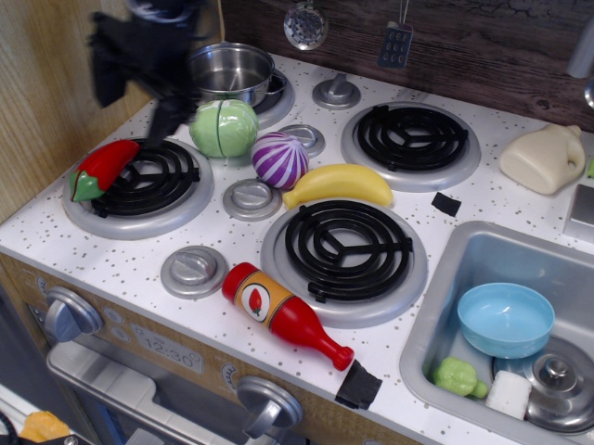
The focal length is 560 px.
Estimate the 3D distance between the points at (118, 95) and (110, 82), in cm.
2.3
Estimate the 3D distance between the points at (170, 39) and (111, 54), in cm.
6.0
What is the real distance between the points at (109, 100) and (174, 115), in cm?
7.4
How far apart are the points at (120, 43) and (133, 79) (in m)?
0.029
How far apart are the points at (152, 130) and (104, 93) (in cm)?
5.1
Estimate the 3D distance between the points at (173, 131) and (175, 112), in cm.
4.2
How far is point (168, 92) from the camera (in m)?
0.419
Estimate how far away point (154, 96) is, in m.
0.422
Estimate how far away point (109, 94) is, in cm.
44.7
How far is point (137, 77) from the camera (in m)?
0.420
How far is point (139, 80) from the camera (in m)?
0.420
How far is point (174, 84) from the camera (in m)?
0.399
